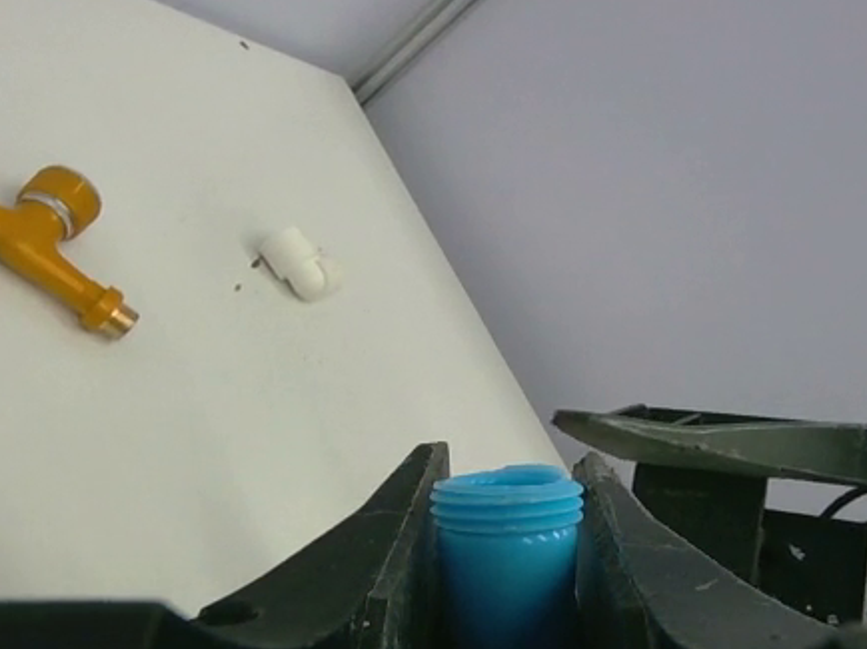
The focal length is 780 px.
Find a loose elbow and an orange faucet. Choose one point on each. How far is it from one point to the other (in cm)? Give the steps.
Loose elbow: at (298, 264), depth ≈ 60.8 cm
Orange faucet: at (24, 240), depth ≈ 41.5 cm
Difference in the image plane ≈ 9.8 cm
Depth difference = 60.8 - 41.5 = 19.3 cm
Total distance = √(difference in the image plane² + depth difference²) = √(9.8² + 19.3²) = 21.6 cm
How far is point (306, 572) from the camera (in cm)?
8.7
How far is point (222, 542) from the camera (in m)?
0.441
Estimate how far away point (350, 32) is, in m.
0.895
